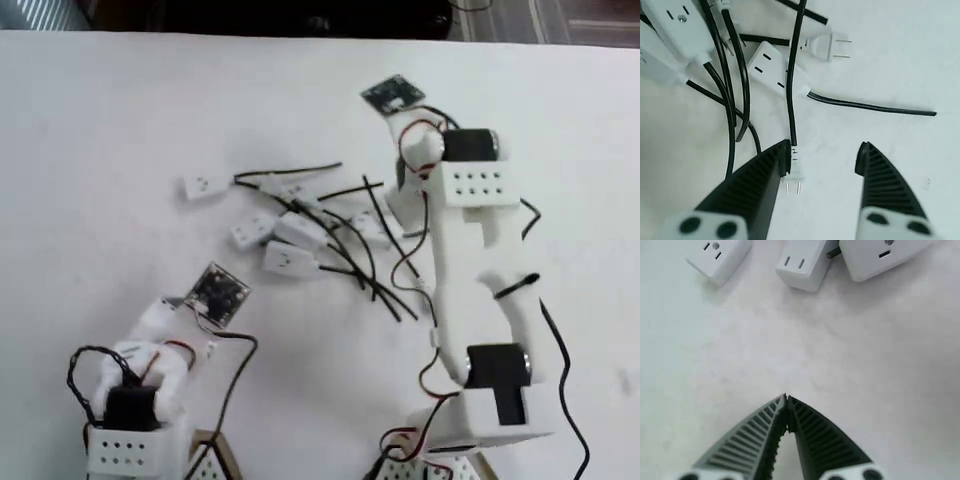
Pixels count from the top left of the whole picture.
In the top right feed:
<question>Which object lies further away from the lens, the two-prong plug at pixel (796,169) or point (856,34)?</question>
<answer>the two-prong plug at pixel (796,169)</answer>
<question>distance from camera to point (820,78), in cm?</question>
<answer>approx. 20.1 cm</answer>
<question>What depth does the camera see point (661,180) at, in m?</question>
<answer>approx. 0.221 m</answer>
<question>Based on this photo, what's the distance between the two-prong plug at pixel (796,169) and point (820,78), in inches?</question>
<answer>approx. 3.7 in</answer>
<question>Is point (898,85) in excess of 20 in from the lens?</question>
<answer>no</answer>
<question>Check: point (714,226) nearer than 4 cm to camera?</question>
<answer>no</answer>
